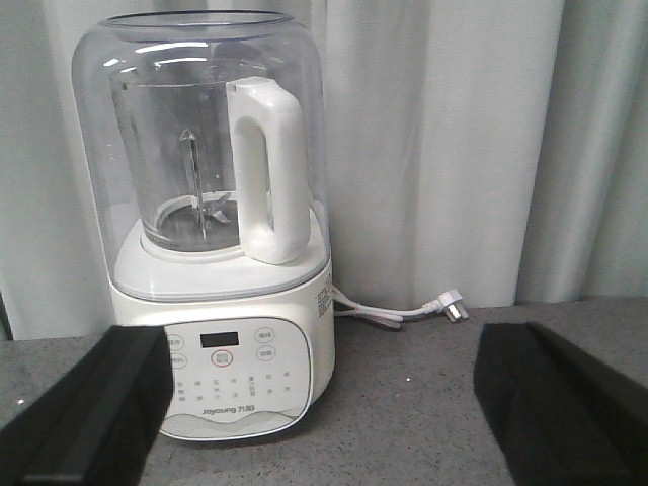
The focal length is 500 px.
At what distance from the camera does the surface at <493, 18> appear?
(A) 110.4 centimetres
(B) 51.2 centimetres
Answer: B
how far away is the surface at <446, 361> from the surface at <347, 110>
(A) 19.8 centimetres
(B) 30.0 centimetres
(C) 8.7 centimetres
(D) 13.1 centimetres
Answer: B
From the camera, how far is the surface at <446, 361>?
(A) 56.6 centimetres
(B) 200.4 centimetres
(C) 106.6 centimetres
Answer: A
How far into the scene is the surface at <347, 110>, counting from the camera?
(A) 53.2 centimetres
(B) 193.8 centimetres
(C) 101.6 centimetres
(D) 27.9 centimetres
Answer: A
